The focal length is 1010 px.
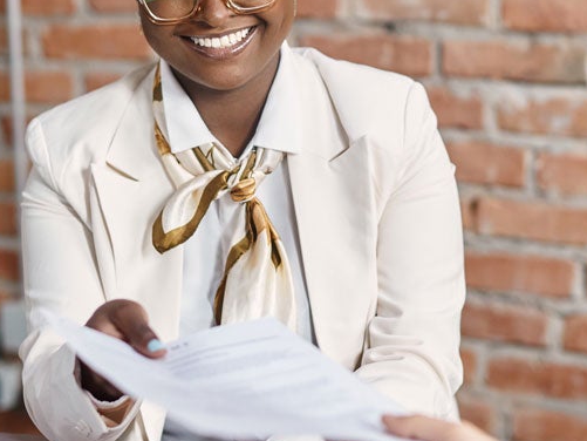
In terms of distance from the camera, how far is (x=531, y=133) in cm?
170

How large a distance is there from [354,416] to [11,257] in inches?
58.0

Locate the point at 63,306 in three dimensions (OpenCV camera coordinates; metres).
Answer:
(-0.30, 0.11, 1.34)

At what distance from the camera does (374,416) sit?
76cm

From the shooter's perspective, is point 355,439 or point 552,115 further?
point 552,115

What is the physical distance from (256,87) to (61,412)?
0.56 metres

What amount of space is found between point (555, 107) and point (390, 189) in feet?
1.38

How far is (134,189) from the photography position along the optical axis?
1405mm

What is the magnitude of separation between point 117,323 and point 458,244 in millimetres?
655

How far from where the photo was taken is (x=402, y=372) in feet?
4.27

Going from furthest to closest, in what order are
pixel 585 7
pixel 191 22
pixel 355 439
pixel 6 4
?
pixel 6 4 > pixel 585 7 > pixel 191 22 > pixel 355 439

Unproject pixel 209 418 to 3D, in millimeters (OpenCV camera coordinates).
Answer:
(-60, 142, 739)

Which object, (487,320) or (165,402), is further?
(487,320)

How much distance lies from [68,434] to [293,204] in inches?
18.7

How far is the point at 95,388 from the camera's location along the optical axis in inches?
44.3

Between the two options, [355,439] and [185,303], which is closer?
[355,439]

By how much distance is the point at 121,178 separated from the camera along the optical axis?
1.40 m

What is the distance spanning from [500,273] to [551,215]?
0.14 meters

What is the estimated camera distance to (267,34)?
4.48 ft

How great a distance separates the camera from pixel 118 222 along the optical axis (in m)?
1.39

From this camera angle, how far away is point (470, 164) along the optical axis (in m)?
1.75

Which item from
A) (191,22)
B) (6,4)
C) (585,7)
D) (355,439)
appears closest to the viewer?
(355,439)

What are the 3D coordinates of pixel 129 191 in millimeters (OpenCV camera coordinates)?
(-223, -40, 1402)
